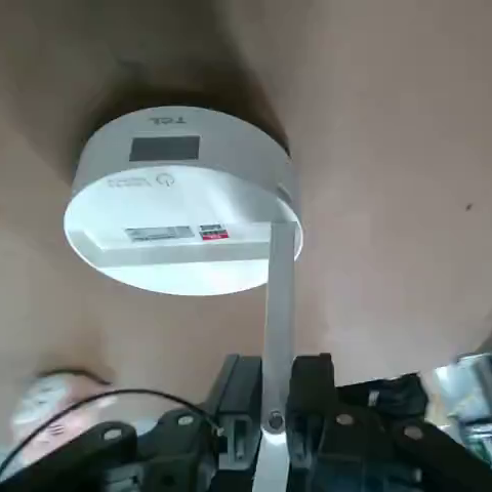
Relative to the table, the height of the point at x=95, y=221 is 3.9 cm.
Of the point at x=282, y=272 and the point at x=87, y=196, the point at x=282, y=272 is higher.
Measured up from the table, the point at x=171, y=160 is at 4.3 cm.
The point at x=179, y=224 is 4.0 cm above the table.
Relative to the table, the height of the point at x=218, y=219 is 4.3 cm.
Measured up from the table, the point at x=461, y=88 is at 0.0 cm.
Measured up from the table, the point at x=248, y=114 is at 0.0 cm.
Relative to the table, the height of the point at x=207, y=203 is 4.4 cm.
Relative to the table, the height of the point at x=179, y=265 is 4.5 cm.
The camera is 16.8 cm above the table.
